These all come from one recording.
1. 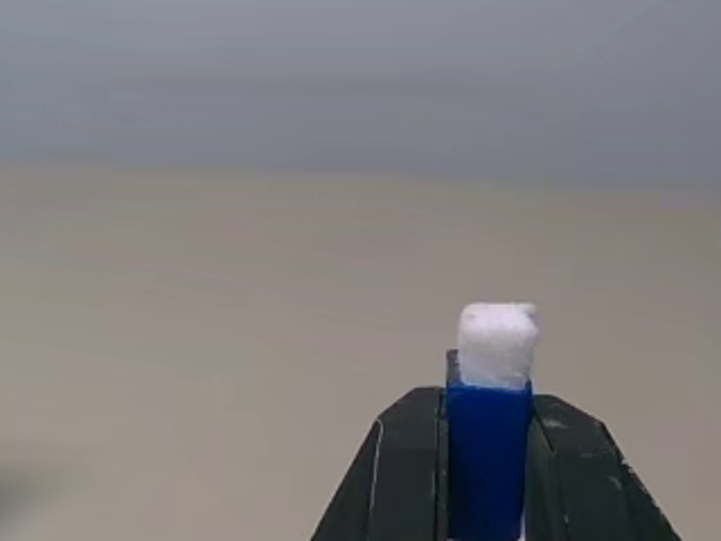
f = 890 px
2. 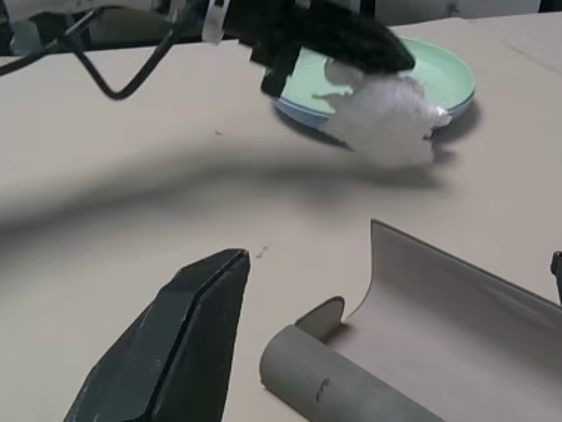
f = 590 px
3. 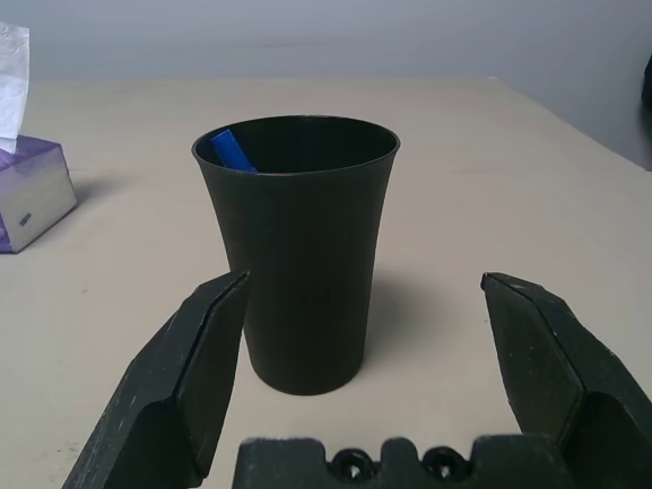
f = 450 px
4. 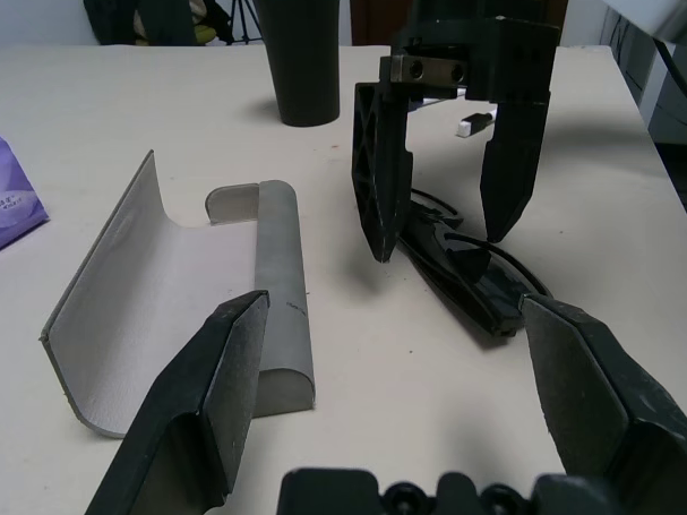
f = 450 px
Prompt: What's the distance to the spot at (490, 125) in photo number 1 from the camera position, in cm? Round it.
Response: 132 centimeters

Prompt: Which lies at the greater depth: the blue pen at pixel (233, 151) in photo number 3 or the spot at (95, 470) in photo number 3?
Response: the blue pen at pixel (233, 151) in photo number 3

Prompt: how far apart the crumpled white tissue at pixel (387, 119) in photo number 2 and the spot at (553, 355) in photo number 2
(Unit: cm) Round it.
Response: 19 centimeters

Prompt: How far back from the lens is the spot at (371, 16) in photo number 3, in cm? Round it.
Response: 118 centimeters

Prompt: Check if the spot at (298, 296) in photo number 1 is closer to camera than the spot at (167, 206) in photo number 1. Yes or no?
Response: yes

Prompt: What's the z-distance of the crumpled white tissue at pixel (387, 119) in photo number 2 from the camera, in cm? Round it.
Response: 38 centimeters

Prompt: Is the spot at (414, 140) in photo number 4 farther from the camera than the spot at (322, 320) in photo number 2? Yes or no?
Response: yes

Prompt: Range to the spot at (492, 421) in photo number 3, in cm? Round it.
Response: 20 centimeters

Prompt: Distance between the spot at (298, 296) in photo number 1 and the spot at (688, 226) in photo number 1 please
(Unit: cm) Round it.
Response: 42 centimeters

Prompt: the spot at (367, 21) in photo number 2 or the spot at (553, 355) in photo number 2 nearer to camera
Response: the spot at (553, 355) in photo number 2

